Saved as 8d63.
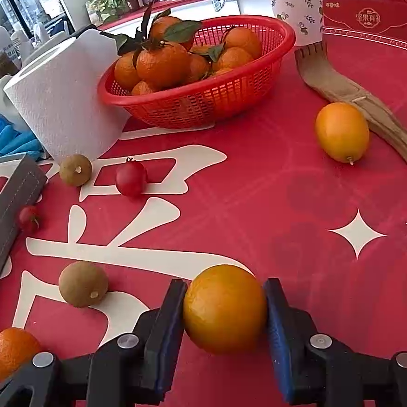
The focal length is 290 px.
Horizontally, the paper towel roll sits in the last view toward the left.
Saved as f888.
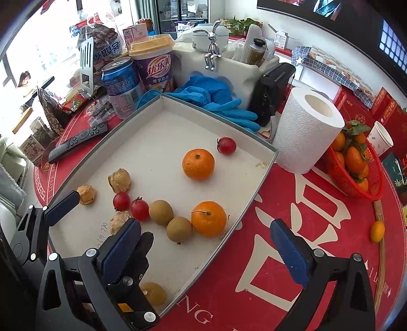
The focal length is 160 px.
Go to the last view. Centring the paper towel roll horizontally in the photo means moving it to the left.
